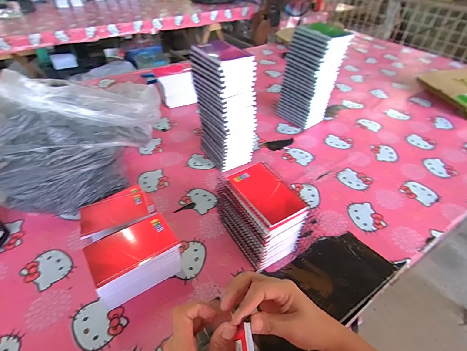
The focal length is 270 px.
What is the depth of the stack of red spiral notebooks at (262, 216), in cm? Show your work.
Edge pixels: (234, 173), (292, 252)
Physical size ≈ 18.3 cm
Apparent size = √((292 − 234)² + (252 − 173)²) = 98 px
Depth = focal length × physical size / apparent size = 270 × 18.3 / 98 = 50.4 cm
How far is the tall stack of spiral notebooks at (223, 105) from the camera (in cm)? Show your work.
Edge pixels: (218, 40), (233, 169)
Physical size ≈ 32.2 cm
Apparent size = √((233 − 218)² + (169 − 40)²) = 130 px
Depth = focal length × physical size / apparent size = 270 × 32.2 / 130 = 66.9 cm
